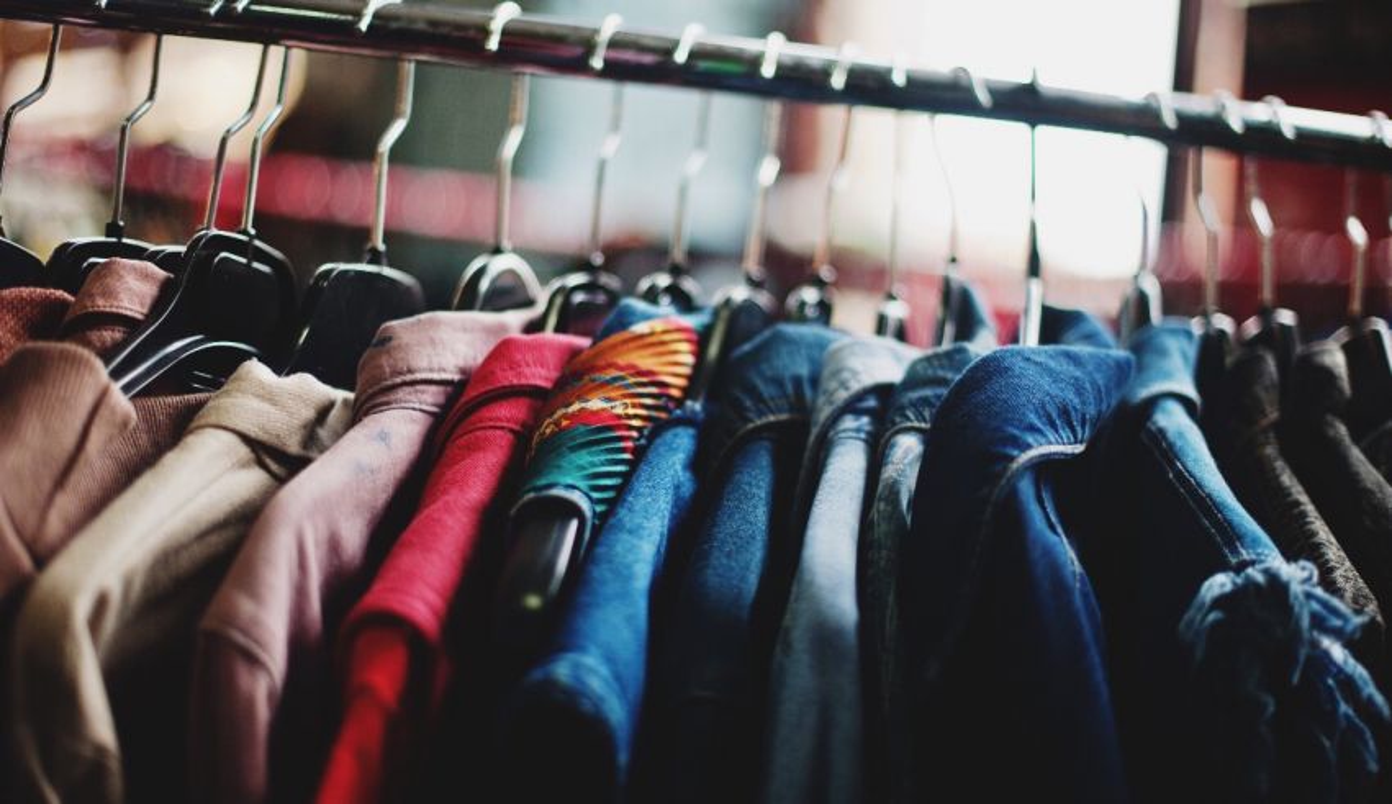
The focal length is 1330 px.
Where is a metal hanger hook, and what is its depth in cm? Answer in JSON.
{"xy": [608, 136], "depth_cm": 70.1}
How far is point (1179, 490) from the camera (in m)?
0.484
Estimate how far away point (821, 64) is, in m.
0.600
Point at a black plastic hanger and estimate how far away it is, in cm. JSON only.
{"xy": [218, 297], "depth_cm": 57.9}
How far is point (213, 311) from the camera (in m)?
0.579
